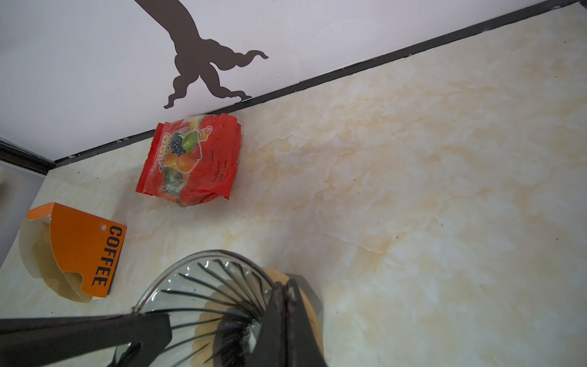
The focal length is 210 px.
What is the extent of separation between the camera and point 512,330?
0.588 ft

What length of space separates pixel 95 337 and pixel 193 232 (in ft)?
0.768

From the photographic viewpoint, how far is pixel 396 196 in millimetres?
253

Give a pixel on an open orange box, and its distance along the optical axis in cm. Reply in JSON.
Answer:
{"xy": [85, 247], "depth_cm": 31.2}

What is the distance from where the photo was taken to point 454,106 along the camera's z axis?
10.74 inches

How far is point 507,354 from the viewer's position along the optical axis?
6.90 inches

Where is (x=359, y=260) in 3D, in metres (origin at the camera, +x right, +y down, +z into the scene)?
(0.086, 0.094, 0.238)

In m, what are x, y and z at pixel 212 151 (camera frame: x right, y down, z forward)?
(-0.113, -0.032, 0.324)

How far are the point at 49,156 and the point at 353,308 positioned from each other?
833 mm

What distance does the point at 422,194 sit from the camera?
244mm

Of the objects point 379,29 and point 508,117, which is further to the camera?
point 379,29

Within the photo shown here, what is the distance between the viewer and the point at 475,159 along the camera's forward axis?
0.788ft

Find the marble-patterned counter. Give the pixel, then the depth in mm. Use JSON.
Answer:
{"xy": [413, 190], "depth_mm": 249}

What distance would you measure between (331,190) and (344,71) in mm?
226

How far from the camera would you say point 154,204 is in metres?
0.382

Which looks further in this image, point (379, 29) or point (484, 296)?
point (379, 29)

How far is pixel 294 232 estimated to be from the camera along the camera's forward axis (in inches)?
10.87

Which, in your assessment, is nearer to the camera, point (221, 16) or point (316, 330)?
point (316, 330)

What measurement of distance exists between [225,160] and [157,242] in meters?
0.179
